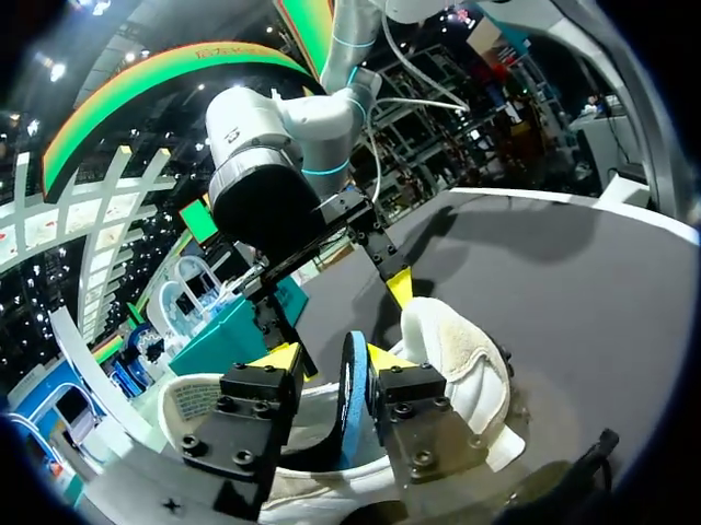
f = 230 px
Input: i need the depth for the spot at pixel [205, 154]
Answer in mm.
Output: Looks like 5071 mm.
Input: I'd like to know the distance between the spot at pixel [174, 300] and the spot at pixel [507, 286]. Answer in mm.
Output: About 7066 mm, straight-line.
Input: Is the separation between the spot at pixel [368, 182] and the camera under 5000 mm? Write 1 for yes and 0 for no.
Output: 1
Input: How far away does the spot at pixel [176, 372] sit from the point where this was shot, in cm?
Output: It's roughly 43.8 cm from the lens.
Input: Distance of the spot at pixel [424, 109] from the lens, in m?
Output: 1.834 m, roughly.
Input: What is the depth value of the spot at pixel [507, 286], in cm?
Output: About 21.8 cm from the camera.
